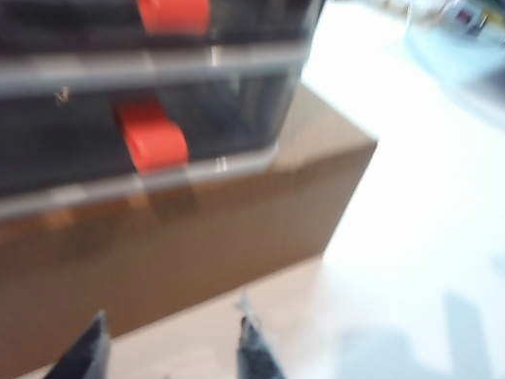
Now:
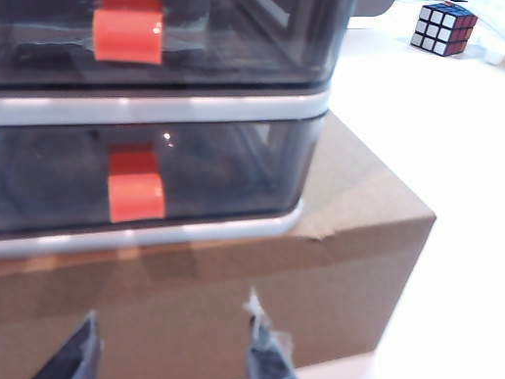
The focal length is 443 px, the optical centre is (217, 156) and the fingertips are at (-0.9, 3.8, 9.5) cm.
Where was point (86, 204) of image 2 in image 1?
[100, 157]
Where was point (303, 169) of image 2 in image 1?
[284, 111]
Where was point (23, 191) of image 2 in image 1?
[38, 149]
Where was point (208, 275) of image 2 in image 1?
[207, 213]
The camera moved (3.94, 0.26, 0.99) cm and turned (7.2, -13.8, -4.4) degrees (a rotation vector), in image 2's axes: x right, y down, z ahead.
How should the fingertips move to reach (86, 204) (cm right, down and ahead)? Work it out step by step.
In image 1: (100, 157)
Lens distortion: small
Without the rotation = (100, 157) rotated by (-7.2, 13.8, 4.4) degrees = (207, 207)
Disparity in x = 207 - 86 = 121 px
Pixels from centre = 207 - 217 = -10 px
Depth = (focal length × move right - pixels from centre × move ahead) / disparity = (443 × 3.94 - (-10) × 0.99) / 121 = (1745.42 - (-9.9)) / 121 = 1755.32 / 121 = 14.5 cm
Right of the camera = (x - centre x) × depth / focal length = (86 - 217) × 14.5 / 443 = -4.3 cm
Down from the camera = (y - centre y) × depth / focal length = (204 - 156) × 14.5 / 443 = 1.6 cm
From the fingertips = (right, down, depth) - fingertips = (-4.3, 1.6, 14.5) - (-0.9, 3.8, 9.5) = (-3.4, -2.2, 5.0) cm
Is that point where the fingertips would close? no
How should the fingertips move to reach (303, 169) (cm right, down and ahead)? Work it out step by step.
In image 1: (284, 111)
Lens distortion: small
Without the rotation = (284, 111) rotated by (-7.2, 13.8, 4.4) degrees = (400, 176)
Disparity in x = 400 - 303 = 97 px
Pixels from centre = 400 - 217 = 183 px
Depth = (focal length × move right - pixels from centre × move ahead) / disparity = (443 × 3.94 - 183 × 0.99) / 97 = (1745.42 - 181.17) / 97 = 1564.25 / 97 = 16.1 cm
Right of the camera = (x - centre x) × depth / focal length = (303 - 217) × 16.1 / 443 = 3.1 cm
Down from the camera = (y - centre y) × depth / focal length = (169 - 156) × 16.1 / 443 = 0.5 cm
From the fingertips = (right, down, depth) - fingertips = (3.1, 0.5, 16.1) - (-0.9, 3.8, 9.5) = (4.0, -3.3, 6.6) cm
Is that point where the fingertips would close? no
